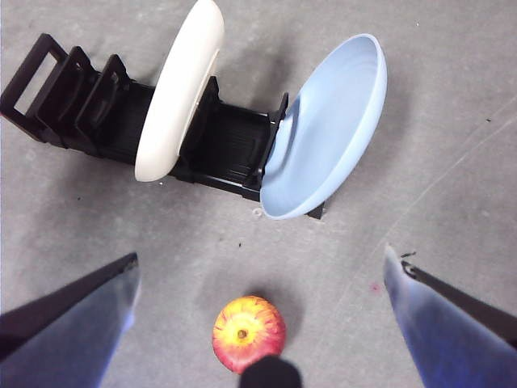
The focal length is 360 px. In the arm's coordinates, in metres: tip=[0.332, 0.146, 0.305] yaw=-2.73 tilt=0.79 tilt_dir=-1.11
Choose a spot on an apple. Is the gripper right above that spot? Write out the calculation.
Apple: at (249, 334)
Spot straight below the gripper: (276, 325)
Error right in the image ~ -0.025 m
Error up in the image ~ -0.012 m
Image right, in the arm's axes = (cos(yaw), sin(yaw)) = (cos(-2.73), sin(-2.73)) = (-0.916, -0.400)
Image up, in the arm's axes = (-sin(yaw), cos(yaw)) = (0.400, -0.916)
Move = error right * image right + error up * image up = -0.025 * (-0.916, -0.400) + (-0.012) * (0.400, -0.916) = (0.018, 0.021) m
Goal = tip + move = (0.332, 0.146) + (0.018, 0.021) = (0.350, 0.167) m
Distance to move = sqrt(0.018**2 + 0.021**2) = 0.028 m
Lined up (within 0.02 m)? 0.028 >= 0.02, so no
